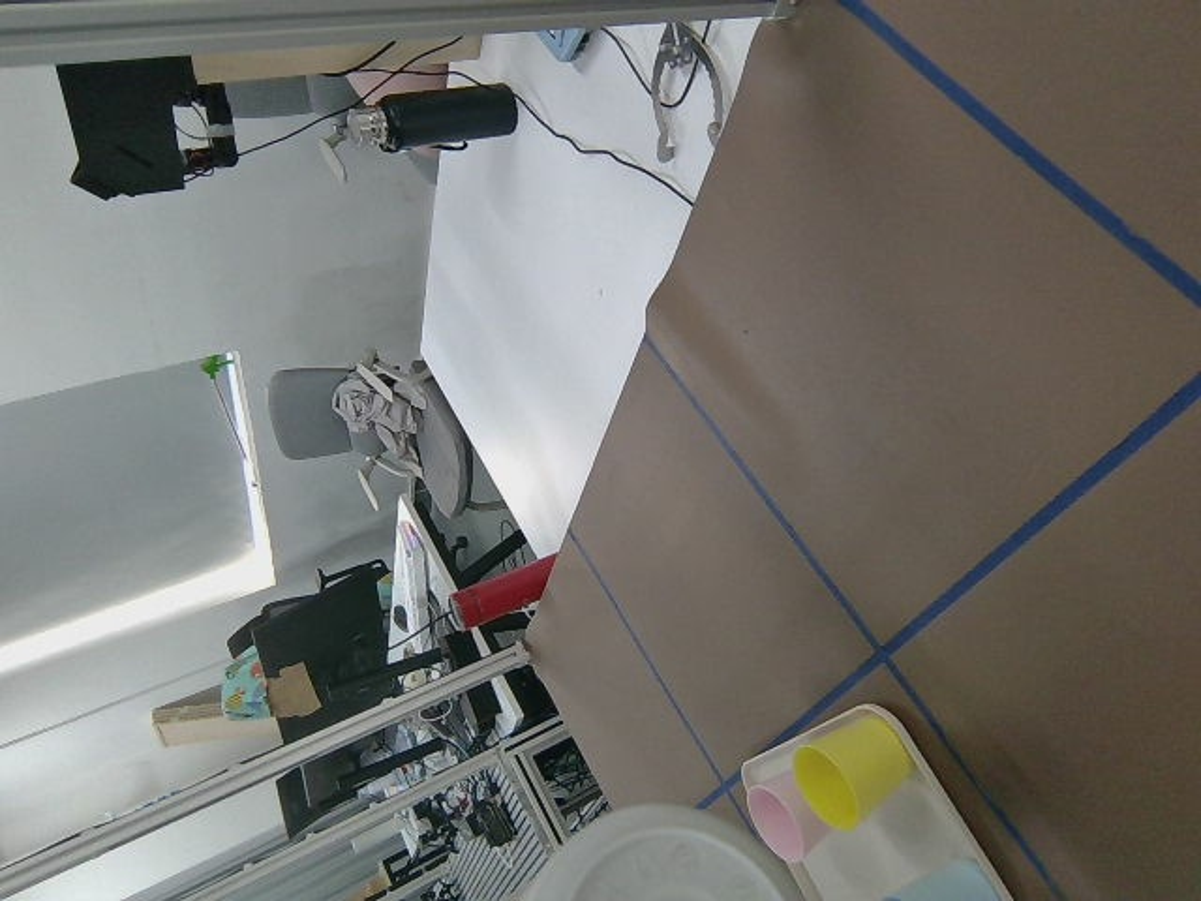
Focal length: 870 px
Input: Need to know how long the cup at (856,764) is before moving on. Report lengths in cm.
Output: Probably 9.6 centimeters.
